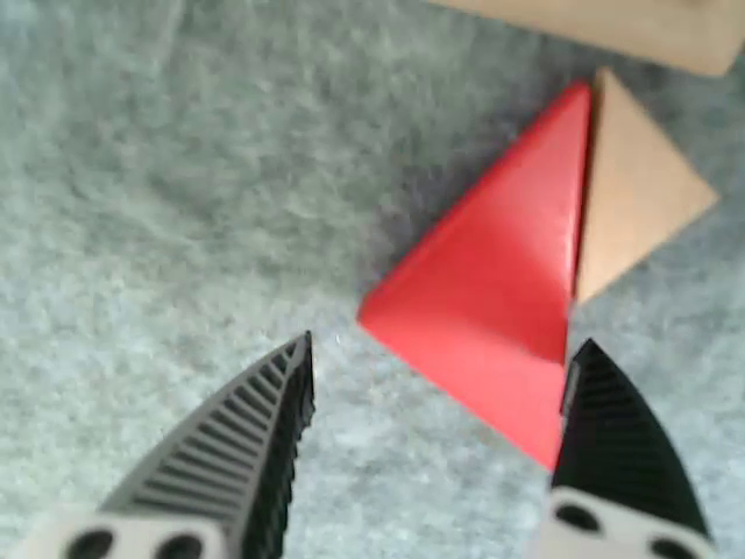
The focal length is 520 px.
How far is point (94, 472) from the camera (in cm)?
17.1
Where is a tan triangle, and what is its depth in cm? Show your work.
Pixel: (633, 210)
Edge pixels: (587, 185), (716, 197)
Size in the image = √((716 - 587)² + (197 - 185)²) = 130 px
Actual size ≈ 2.8 cm
Distance = focal length × actual size / size in the image = 520 × 2.8 / 130 = 11.2 cm
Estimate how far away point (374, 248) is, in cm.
13.1
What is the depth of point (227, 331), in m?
0.14
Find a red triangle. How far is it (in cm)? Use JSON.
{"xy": [499, 313], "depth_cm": 12.4}
